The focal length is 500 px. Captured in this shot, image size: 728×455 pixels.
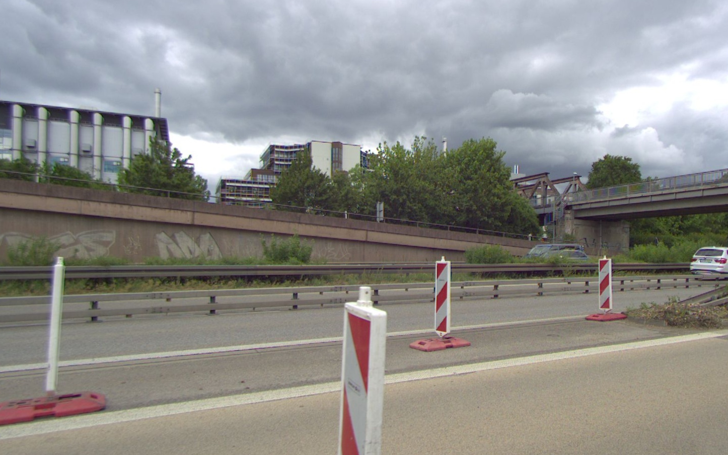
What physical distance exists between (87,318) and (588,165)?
2819 inches

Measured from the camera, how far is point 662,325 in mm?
8949

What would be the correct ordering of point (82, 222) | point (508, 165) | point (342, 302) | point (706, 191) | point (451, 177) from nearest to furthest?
point (342, 302)
point (82, 222)
point (706, 191)
point (451, 177)
point (508, 165)

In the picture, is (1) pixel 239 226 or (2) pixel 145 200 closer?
(2) pixel 145 200

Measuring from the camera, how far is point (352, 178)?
5159 centimetres

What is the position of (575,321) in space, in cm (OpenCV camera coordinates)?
(419, 178, 946)

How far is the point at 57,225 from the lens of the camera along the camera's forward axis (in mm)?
24127

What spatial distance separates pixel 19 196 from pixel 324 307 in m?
18.9

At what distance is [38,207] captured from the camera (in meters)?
23.9

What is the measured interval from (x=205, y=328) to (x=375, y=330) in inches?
115

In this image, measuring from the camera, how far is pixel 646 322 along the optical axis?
363 inches

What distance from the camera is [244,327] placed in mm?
8790

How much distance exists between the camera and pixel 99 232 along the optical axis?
24897 millimetres

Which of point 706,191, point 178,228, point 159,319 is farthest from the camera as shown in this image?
point 706,191

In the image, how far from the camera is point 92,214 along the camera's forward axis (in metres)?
24.8

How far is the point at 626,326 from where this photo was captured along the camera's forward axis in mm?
8767

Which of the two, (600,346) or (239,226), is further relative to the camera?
(239,226)

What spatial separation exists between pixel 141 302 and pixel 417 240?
2232 cm

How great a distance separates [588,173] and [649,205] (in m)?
21.6

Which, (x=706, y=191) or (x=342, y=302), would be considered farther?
(x=706, y=191)

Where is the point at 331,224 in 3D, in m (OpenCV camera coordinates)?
(-1.92, -0.19, 29.78)

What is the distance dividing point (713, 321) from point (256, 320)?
8.72 metres

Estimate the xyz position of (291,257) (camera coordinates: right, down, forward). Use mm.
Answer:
(-2370, 976, 16523)
